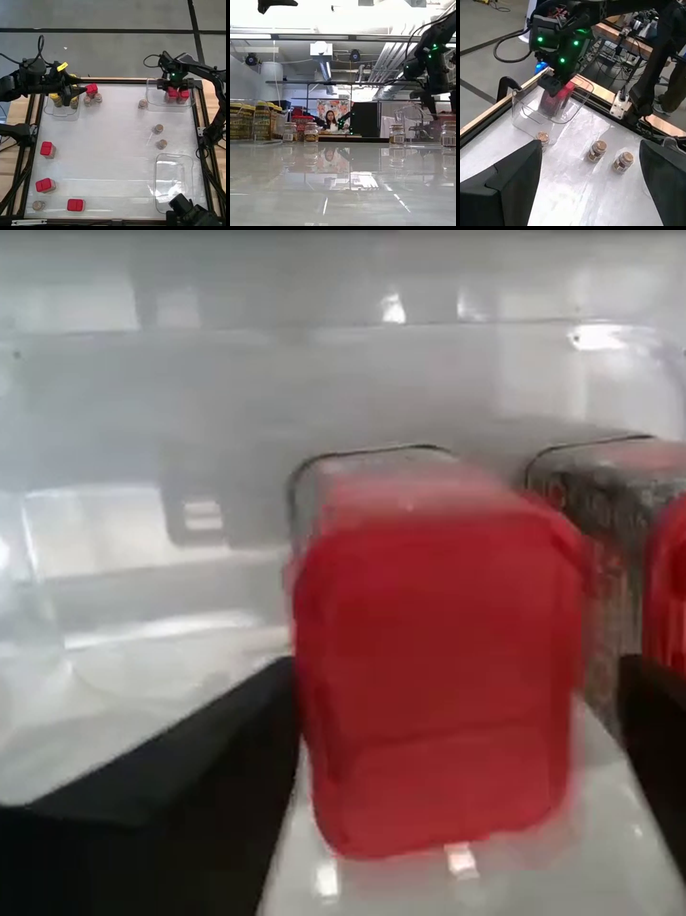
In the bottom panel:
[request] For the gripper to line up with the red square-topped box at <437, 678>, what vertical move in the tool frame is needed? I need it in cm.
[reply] 0.7 cm up.
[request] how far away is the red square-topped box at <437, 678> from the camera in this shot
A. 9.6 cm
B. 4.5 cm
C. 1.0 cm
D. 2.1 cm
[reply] A. 9.6 cm
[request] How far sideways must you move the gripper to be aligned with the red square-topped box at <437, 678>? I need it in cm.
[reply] 0.6 cm left.
